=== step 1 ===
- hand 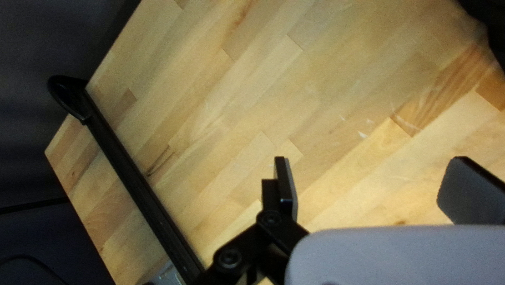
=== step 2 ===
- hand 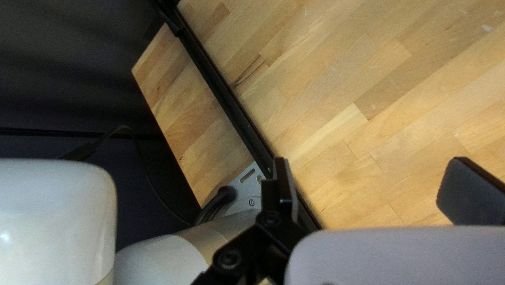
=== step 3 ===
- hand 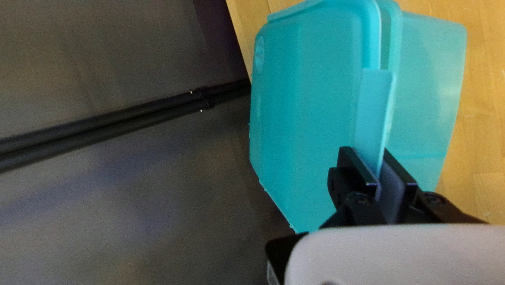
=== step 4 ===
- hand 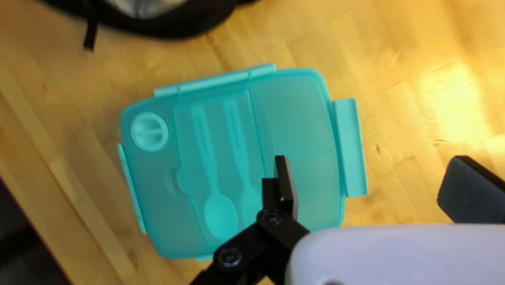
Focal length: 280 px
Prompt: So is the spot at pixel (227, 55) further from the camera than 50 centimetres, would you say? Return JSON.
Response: {"result": false}

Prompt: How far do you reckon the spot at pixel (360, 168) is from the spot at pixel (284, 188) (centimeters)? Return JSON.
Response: {"result_cm": 19.8}

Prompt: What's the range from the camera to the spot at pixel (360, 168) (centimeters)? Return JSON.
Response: {"result_cm": 28.8}

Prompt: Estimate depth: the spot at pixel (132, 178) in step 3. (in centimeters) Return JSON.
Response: {"result_cm": 47.7}

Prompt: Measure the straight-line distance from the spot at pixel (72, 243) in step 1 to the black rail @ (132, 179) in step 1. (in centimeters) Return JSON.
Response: {"result_cm": 54.3}

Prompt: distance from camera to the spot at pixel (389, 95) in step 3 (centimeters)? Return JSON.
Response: {"result_cm": 12.3}

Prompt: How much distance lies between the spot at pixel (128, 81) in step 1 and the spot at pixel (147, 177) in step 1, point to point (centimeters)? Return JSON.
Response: {"result_cm": 14.4}

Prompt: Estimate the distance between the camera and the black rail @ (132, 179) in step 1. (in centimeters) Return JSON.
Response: {"result_cm": 38.1}

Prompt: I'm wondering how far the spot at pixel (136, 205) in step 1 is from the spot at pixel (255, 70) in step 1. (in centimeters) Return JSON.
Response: {"result_cm": 26.0}

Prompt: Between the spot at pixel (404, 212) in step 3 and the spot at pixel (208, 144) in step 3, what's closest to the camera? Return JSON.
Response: {"result": "spot at pixel (404, 212) in step 3"}

